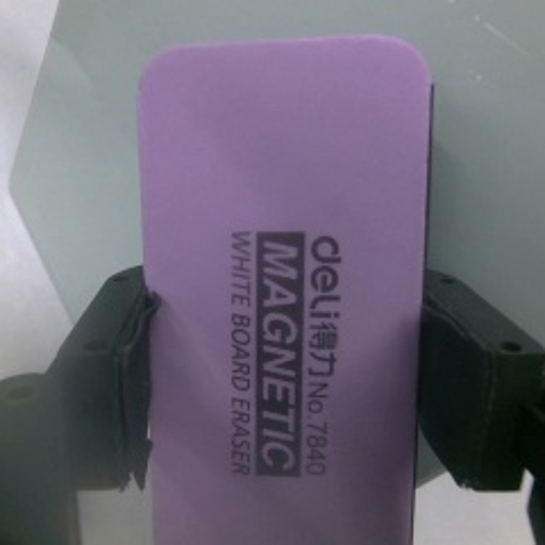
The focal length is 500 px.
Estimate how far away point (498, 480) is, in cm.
7.3
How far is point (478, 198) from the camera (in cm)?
10.8
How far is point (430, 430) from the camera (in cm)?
8.4
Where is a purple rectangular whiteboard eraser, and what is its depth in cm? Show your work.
Position in the image: (284, 123)
Opposite edges: (155, 290), (421, 290)
Span in pixels = 421 - 155 = 266 px
Actual span ≈ 4.6 cm
Depth = focal length · actual span / span in pixels = 500 · 4.6 / 266 = 8.6 cm
